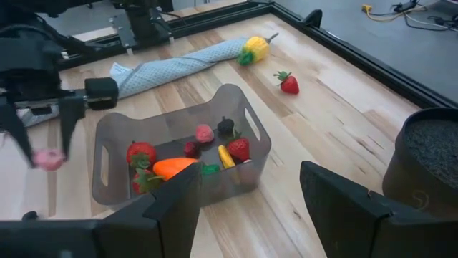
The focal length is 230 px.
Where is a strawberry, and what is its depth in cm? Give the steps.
Pixel: (288, 85)
Edges: (282, 72), (293, 94)
Span in the image = √((293 - 282)² + (94 - 72)²) = 25 px
Actual span ≈ 4.6 cm
Depth = focal length · actual span / span in the image = 230 · 4.6 / 25 = 42.3 cm
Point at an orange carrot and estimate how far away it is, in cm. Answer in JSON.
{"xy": [167, 168], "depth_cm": 29.9}
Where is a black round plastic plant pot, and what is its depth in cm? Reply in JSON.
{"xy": [412, 186], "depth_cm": 24.2}
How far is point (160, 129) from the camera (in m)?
0.35
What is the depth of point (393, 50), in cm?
211.4
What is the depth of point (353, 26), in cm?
244.8
